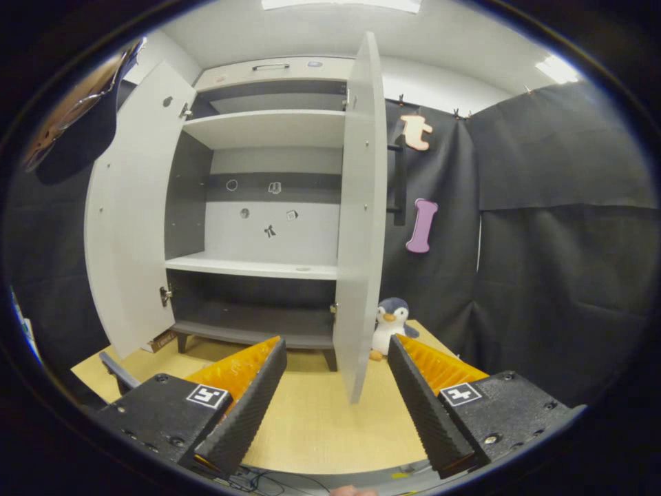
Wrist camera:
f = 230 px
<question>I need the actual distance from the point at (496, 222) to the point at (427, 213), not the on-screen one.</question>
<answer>38.1cm.</answer>
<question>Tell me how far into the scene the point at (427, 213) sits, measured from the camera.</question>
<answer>100.7cm.</answer>
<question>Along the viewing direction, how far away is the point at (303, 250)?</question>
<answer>78.0cm.</answer>
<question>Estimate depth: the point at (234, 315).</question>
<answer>68.5cm.</answer>
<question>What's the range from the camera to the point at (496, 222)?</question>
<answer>87.7cm.</answer>
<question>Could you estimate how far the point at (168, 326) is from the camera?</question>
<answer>46.1cm.</answer>
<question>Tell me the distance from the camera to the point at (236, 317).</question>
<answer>67.1cm.</answer>
